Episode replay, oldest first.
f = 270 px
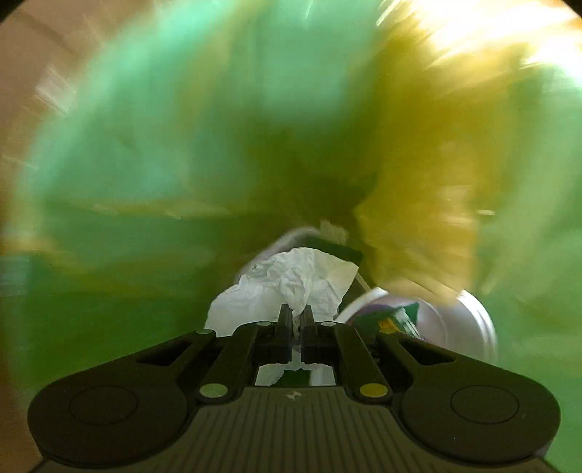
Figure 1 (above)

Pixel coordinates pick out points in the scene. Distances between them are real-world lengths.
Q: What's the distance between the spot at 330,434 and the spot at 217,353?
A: 4.9 centimetres
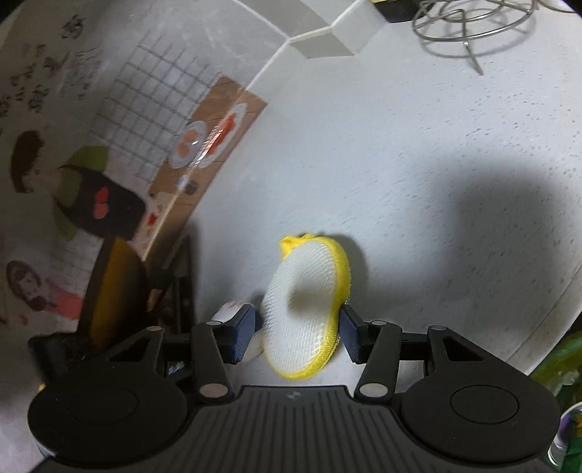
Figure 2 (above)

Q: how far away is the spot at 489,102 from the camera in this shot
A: 14.9 centimetres
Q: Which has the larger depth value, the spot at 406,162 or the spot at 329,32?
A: the spot at 329,32
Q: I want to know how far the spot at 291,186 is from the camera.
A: 31.5 centimetres
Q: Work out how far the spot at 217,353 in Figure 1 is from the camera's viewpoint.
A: 7.9 centimetres
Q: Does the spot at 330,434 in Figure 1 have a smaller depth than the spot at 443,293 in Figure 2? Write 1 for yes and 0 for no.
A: 1
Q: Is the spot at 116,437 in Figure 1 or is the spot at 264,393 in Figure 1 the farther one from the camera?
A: the spot at 264,393 in Figure 1
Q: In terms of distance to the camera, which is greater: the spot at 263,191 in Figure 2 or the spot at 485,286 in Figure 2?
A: the spot at 263,191 in Figure 2
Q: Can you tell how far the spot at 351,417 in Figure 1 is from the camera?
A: 4.4 centimetres
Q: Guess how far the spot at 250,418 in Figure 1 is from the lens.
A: 4.3 centimetres
